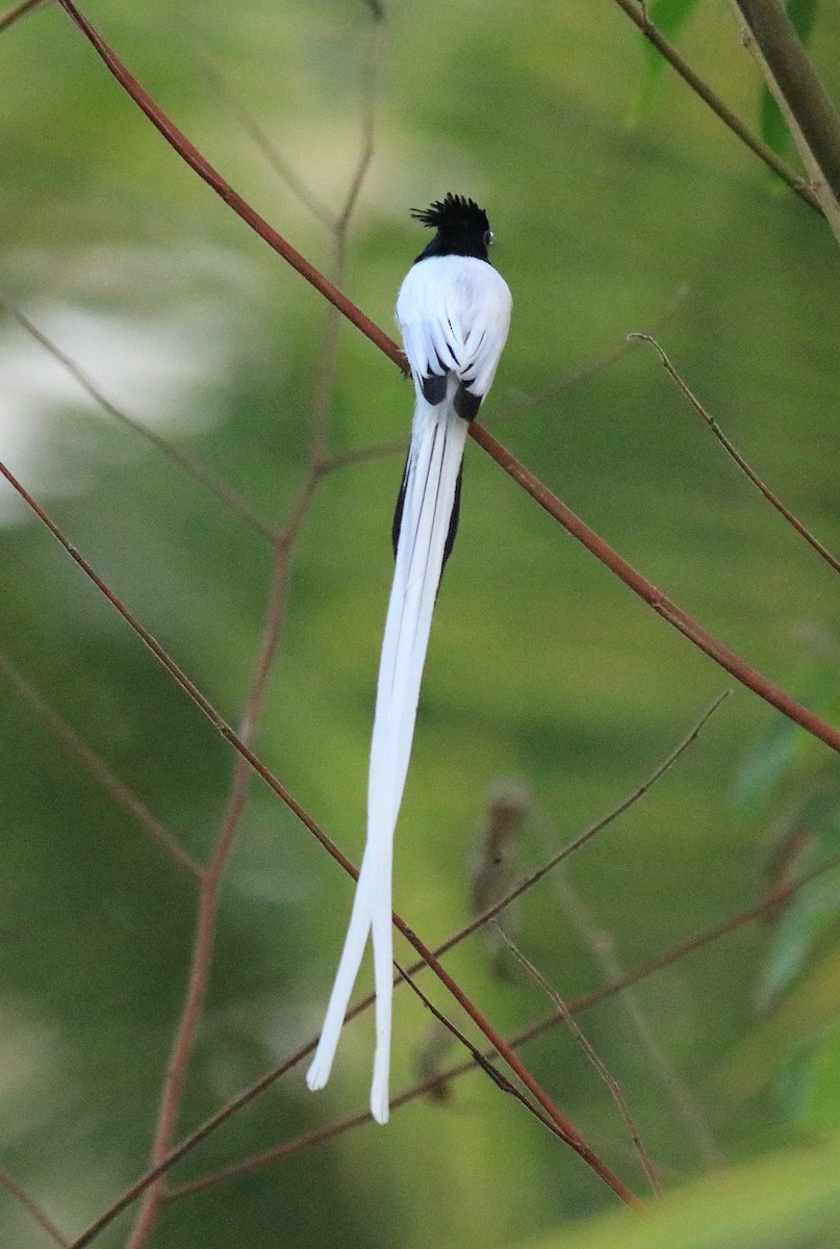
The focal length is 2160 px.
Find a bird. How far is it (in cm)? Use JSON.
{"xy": [418, 541], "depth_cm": 95.5}
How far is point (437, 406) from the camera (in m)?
1.002
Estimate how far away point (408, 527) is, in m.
0.963
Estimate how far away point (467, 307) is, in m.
1.071
